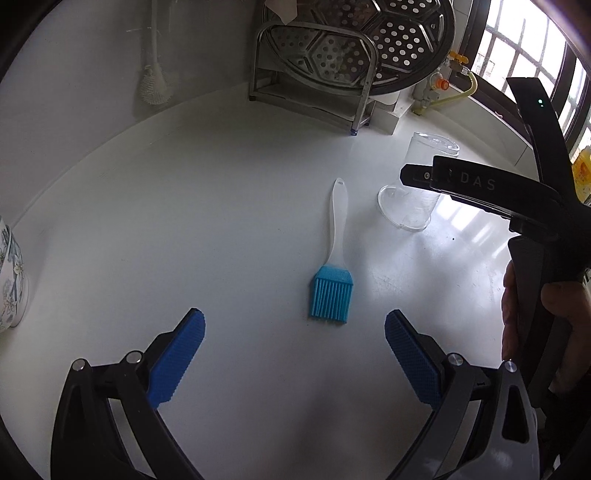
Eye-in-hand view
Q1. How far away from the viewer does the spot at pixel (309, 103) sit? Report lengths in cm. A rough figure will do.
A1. 33 centimetres from the camera.

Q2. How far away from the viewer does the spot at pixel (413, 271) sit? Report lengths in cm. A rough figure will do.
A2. 18 centimetres from the camera.

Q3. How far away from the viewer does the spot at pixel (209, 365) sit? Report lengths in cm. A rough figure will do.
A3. 12 centimetres from the camera.

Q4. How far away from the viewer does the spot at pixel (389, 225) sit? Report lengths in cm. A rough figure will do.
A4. 21 centimetres from the camera.

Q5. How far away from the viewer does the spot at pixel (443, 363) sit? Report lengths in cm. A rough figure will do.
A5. 6 centimetres from the camera.

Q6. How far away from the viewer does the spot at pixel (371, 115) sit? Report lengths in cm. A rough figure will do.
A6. 34 centimetres from the camera.

